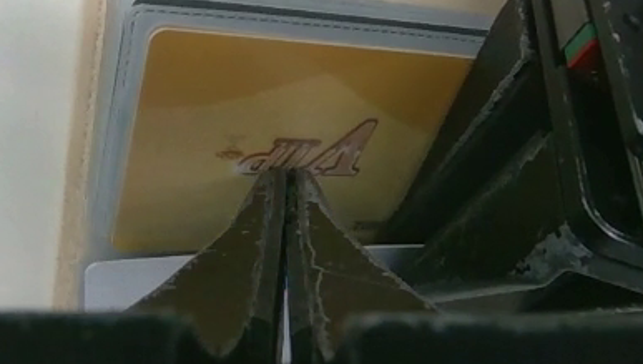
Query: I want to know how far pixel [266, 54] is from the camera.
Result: around 5.3 inches
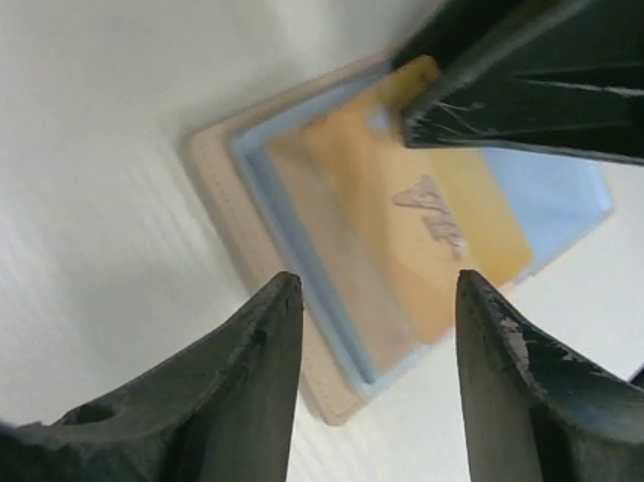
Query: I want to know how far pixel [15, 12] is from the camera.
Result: around 7.1 inches
